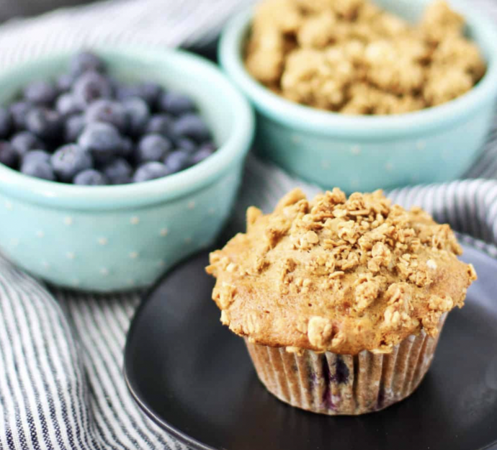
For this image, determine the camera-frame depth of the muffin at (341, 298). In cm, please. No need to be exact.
26 centimeters
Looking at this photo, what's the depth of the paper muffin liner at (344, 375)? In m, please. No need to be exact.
0.27 meters
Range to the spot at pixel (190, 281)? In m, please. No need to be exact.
0.32 meters
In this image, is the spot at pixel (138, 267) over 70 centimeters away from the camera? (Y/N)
N
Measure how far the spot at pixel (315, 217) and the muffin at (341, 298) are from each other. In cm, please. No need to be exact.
3 centimeters
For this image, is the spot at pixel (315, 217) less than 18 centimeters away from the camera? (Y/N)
N
